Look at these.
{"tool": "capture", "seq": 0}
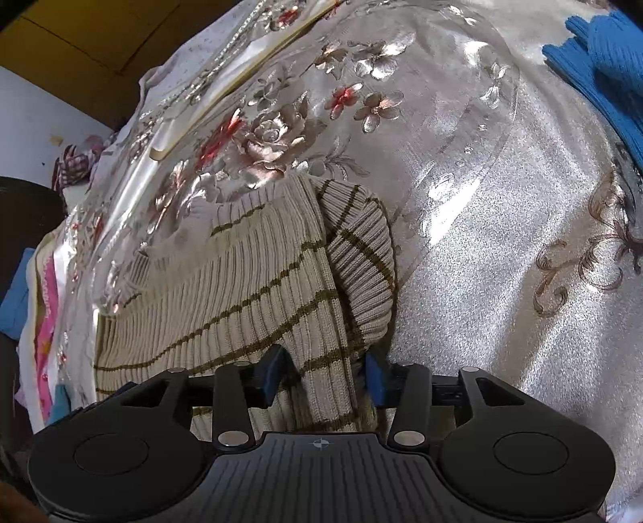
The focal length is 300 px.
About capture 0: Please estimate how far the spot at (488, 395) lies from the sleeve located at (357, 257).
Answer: 10 centimeters
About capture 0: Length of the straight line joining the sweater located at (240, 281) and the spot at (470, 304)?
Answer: About 13 centimeters, straight-line.
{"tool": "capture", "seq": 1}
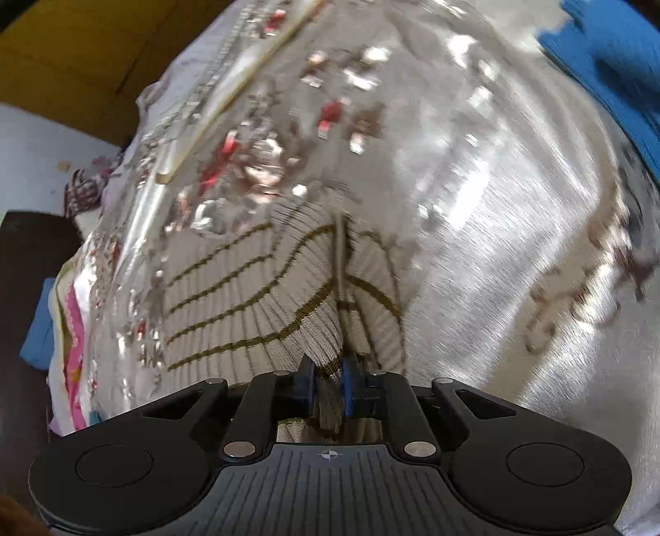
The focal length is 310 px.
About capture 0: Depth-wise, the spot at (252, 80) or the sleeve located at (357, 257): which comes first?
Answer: The sleeve located at (357, 257).
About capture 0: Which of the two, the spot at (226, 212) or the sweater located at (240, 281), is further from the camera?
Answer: The spot at (226, 212), I'd say.
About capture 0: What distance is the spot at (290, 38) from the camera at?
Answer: Somewhere near 33 centimeters.
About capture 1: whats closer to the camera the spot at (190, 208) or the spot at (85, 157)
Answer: I'd say the spot at (190, 208).
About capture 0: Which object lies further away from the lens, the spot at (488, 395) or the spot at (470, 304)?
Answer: The spot at (470, 304) lies farther out.
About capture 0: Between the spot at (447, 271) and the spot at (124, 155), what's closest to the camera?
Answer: The spot at (447, 271), it seems.
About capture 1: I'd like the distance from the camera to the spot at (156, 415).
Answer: Roughly 7 centimeters from the viewpoint.
